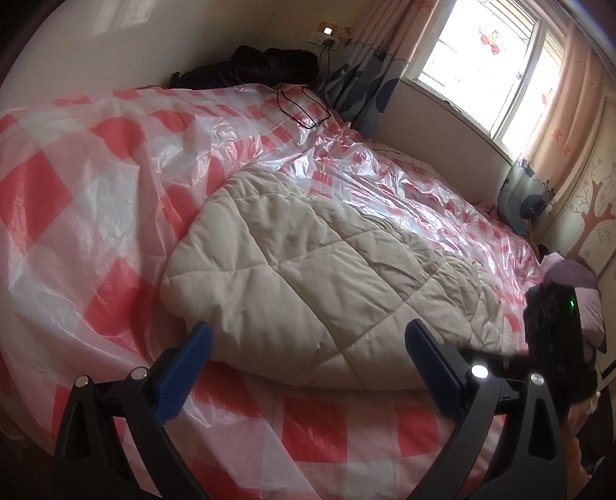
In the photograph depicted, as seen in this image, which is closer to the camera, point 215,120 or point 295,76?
point 215,120

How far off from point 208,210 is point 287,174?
1.153 feet

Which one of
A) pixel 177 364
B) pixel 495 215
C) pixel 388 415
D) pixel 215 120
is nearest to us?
pixel 177 364

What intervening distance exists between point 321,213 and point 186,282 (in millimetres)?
174

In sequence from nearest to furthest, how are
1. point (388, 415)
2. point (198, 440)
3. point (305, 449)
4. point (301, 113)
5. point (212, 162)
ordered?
point (198, 440) → point (305, 449) → point (388, 415) → point (212, 162) → point (301, 113)

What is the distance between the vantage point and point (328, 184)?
0.60 metres

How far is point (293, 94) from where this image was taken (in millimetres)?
734

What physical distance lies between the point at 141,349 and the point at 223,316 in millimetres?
63

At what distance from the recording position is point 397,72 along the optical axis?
77.0 cm

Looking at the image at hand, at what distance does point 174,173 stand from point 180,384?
7.28 inches

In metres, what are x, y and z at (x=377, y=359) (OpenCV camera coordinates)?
(0.057, 0.084, 0.179)

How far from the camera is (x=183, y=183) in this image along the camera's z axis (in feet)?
0.62

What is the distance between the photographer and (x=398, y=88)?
0.91 m

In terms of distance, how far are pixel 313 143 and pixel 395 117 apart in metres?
0.63

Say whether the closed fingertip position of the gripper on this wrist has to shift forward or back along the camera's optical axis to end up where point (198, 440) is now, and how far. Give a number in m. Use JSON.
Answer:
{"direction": "back", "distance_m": 0.025}

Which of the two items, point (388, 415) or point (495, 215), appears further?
point (495, 215)

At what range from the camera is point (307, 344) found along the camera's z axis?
168 mm

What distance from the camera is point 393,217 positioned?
606 mm

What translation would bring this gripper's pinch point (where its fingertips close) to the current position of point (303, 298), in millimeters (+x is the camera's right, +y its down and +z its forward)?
(-4, -3, 57)

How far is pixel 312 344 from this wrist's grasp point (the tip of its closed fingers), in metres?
0.05

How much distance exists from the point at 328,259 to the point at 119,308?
0.18 m

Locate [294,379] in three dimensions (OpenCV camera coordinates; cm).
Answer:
(-1.2, 9.5, 16.9)

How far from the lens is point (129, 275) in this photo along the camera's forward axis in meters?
0.13

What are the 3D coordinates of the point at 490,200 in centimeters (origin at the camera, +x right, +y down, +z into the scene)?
(120.7, -38.8, 120.3)

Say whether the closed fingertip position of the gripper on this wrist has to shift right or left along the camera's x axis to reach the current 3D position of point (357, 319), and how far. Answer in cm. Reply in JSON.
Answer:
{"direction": "right", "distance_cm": 4.0}

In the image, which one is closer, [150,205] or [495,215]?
[150,205]

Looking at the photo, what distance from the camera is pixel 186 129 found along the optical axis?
234 millimetres
